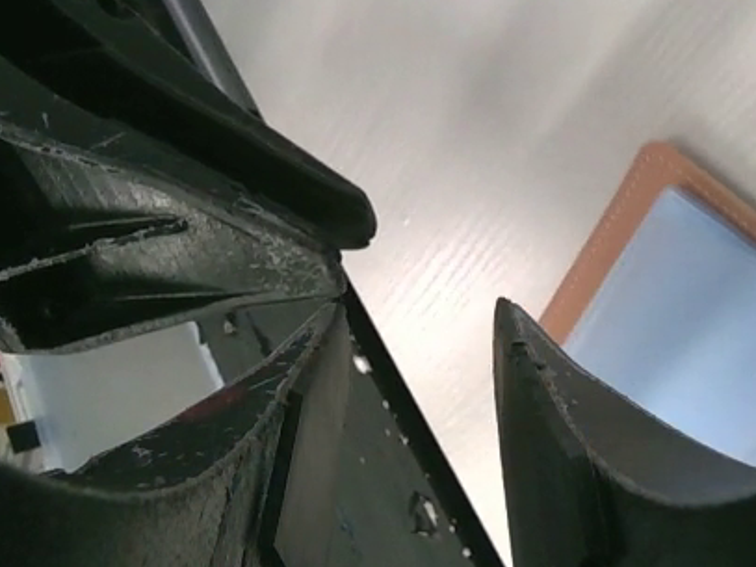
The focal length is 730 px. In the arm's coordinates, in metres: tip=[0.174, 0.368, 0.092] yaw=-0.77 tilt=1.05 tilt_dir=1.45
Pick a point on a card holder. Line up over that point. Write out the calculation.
Card holder: pixel (690, 302)
Going straight down, the gripper lands at: (616, 275)
Offset right in the picture ≈ 0.021 m
Offset up in the picture ≈ -0.003 m
Picture right, in the arm's axes = (cos(yaw), sin(yaw)) = (cos(-0.77), sin(-0.77)) = (0.718, -0.696)
Picture up, in the arm's axes = (-sin(yaw), cos(yaw)) = (0.696, 0.718)
Move = offset right · picture right + offset up · picture up = 0.021 · (0.718, -0.696) + (-0.003) · (0.696, 0.718) = (0.013, -0.017) m
New position = tip + move = (0.174, 0.368) + (0.013, -0.017) = (0.187, 0.351) m
Distance to move = √(0.013² + (-0.017)²) = 0.021 m
Lined up before moving (within 0.02 m)? 0.021 ≥ 0.02, so no
